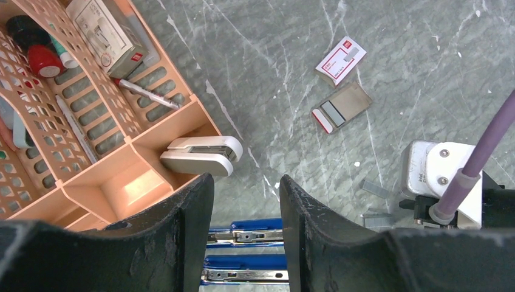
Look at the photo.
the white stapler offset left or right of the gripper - left by 5.9 cm
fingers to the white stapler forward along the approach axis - 9.2 cm
